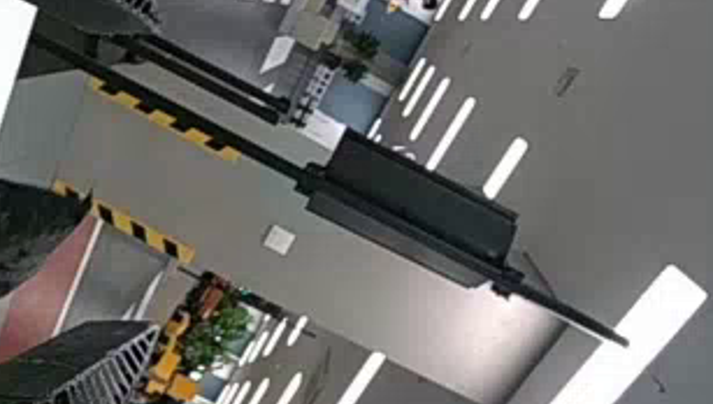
(1) By what amount is point x=481, y=170 deeper than point x=154, y=73?
Solution: 2.31 meters
(2) Say the depth of point x=697, y=351.
Solution: 1.87 meters
(3) Which is closer: point x=502, y=138, point x=105, y=196?
Solution: point x=105, y=196
(4) Looking at this photo, what's the depth of point x=214, y=17?
Solution: 3.58 meters
